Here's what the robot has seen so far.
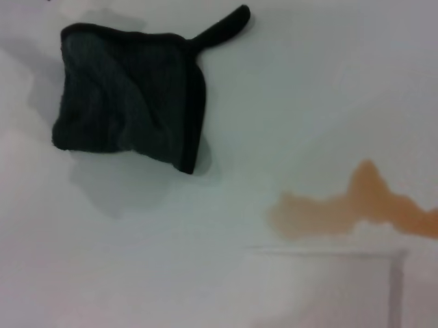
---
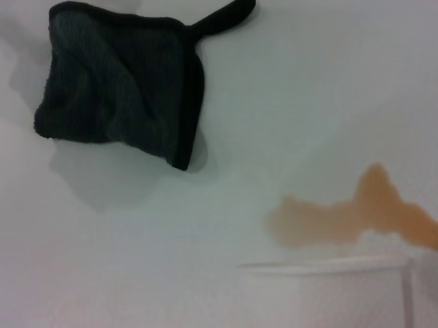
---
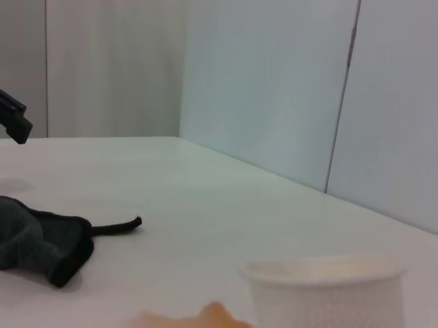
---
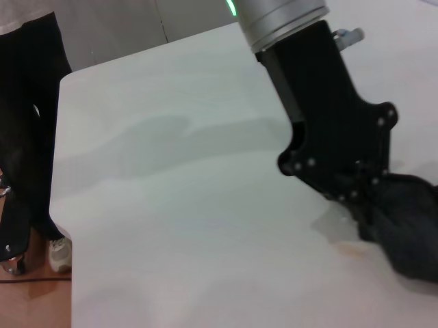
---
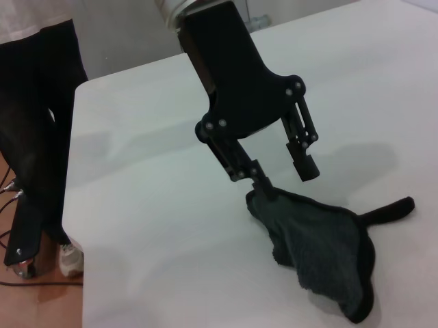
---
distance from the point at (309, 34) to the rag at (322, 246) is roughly 47.6 cm
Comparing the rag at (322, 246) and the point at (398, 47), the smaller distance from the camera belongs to the rag at (322, 246).
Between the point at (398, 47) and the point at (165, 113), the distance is 34.6 cm.
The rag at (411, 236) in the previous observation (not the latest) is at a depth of 26.3 cm.
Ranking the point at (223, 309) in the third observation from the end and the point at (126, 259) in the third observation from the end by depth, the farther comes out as the point at (126, 259) in the third observation from the end.
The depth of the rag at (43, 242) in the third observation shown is 29.5 cm.
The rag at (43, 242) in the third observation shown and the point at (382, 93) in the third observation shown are 40.2 cm apart.
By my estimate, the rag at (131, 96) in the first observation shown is 26.0 cm from the camera.
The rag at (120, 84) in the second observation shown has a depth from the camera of 23.8 cm.
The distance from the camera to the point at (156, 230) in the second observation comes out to 23.4 cm.
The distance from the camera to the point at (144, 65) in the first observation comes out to 28.3 cm.
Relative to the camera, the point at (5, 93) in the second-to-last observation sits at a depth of 109.8 cm.
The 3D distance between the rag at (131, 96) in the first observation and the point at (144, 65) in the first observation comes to 3.4 cm.
